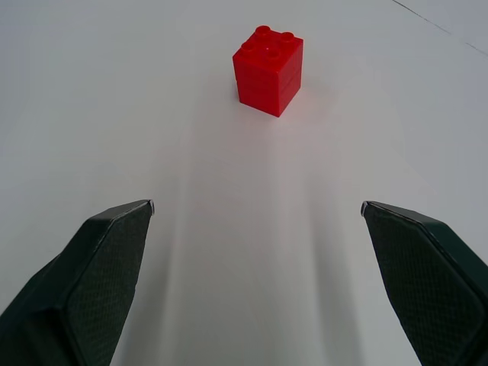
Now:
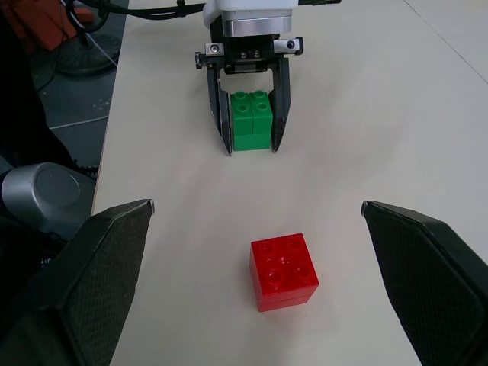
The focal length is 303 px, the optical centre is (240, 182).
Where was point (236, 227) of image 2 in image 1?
[35, 114]
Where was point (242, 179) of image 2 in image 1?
[39, 79]
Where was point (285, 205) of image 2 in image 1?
[78, 83]
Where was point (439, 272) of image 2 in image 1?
on the gripper
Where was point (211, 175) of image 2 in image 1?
[10, 86]
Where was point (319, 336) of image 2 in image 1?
[108, 158]
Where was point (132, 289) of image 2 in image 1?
on the gripper
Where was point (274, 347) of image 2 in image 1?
[71, 180]
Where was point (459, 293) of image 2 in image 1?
on the gripper
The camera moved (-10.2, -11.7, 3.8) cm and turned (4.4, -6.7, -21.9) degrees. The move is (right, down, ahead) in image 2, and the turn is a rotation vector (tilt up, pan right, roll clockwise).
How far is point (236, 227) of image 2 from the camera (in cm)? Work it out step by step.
Same point in image 1: (35, 114)
Lens distortion: small
With the camera's turn undone = (35, 114) rotated by (-4.4, 6.7, 21.9) degrees = (118, 82)
Shift in y = 82 - 227 = -145 px
Pixels from centre = 82 - 182 = -100 px
Depth = (focal length * move down - pixels from centre * move ahead) / shift = (303 * (-11.7) - (-100) * 3.8) / (-145) = (-3545.1 - (-380)) / (-145) = -3165.1 / (-145) = 21.8 cm
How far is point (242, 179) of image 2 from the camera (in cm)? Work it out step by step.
Same point in image 1: (39, 79)
Lens distortion: small
With the camera's turn undone = (39, 79) rotated by (-4.4, 6.7, 21.9) degrees = (134, 54)
Shift in y = 54 - 179 = -125 px
Pixels from centre = 54 - 182 = -128 px
Depth = (focal length * move down - pixels from centre * move ahead) / shift = (303 * (-11.7) - (-128) * 3.8) / (-125) = (-3545.1 - (-486.4)) / (-125) = -3058.7 / (-125) = 24.5 cm
